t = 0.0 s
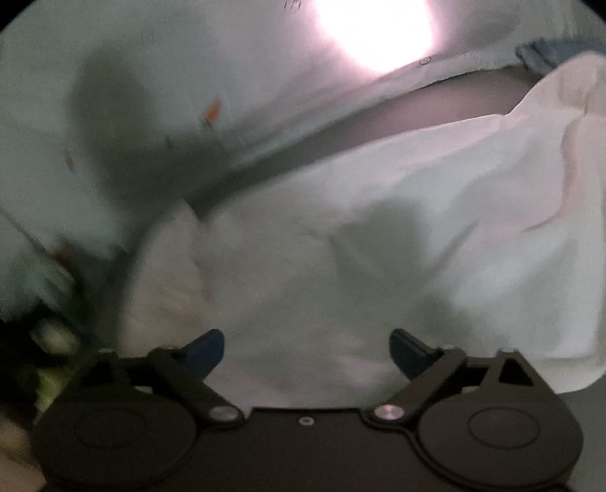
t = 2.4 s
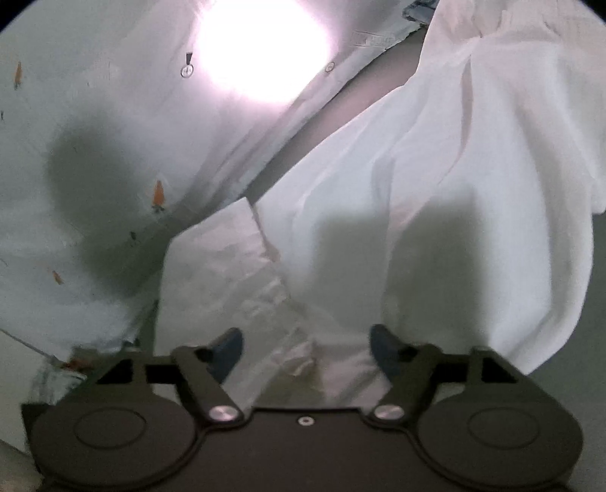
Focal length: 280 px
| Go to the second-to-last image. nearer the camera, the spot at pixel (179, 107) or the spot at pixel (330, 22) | The spot at pixel (330, 22). |
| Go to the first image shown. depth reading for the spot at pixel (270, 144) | 0.581 metres. |
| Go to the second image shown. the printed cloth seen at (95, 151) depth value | 0.419 metres. |
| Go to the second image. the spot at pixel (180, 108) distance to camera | 0.423 metres. |
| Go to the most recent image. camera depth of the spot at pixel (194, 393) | 0.064 metres. |
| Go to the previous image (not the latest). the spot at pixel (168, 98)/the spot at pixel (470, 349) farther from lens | The spot at pixel (168, 98). |
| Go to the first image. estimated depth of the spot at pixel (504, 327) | 0.138 metres. |
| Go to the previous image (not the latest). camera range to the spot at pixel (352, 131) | 0.468 metres. |
